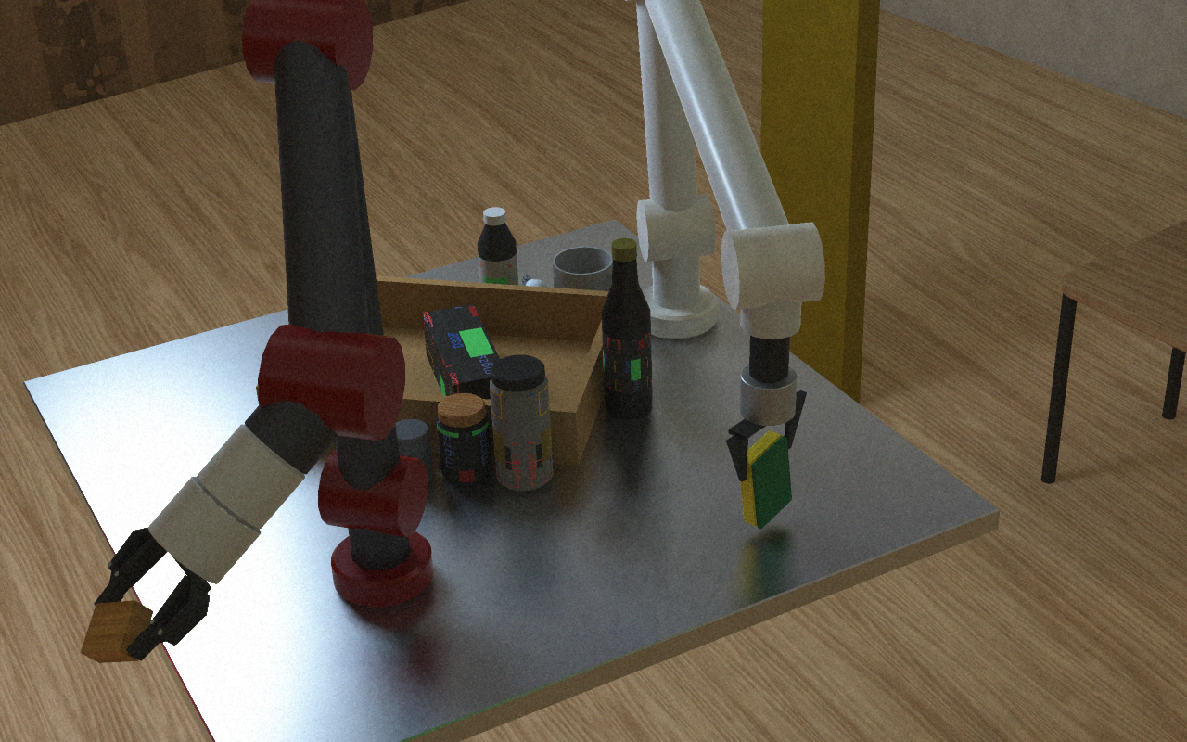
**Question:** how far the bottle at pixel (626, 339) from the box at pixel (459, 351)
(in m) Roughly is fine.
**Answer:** 0.2 m

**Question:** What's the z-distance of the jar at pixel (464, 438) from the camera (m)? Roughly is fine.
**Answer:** 2.0 m

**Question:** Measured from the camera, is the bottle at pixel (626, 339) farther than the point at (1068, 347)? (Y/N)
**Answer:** N

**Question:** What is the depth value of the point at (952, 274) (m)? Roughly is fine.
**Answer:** 4.3 m

